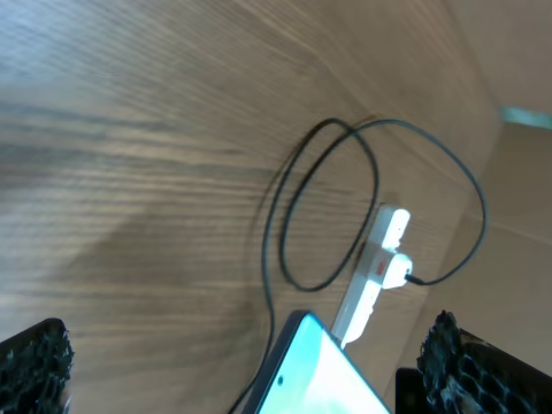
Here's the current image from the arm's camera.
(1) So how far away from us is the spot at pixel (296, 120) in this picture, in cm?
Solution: The distance between the lens and the spot at pixel (296, 120) is 34.1 cm.
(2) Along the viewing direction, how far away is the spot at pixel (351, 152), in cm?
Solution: From where the picture was taken, the spot at pixel (351, 152) is about 42.6 cm away.
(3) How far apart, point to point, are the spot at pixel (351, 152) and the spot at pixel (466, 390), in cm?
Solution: Measured point to point, the spot at pixel (351, 152) and the spot at pixel (466, 390) are 35.9 cm apart.
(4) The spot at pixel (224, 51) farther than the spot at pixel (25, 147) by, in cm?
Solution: From the viewpoint, the spot at pixel (224, 51) is farther than the spot at pixel (25, 147) by approximately 7.0 cm.
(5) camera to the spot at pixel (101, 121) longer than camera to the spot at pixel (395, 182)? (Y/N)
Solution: N
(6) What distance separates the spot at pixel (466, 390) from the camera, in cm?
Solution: Relative to the camera, the spot at pixel (466, 390) sits at a depth of 8.4 cm.
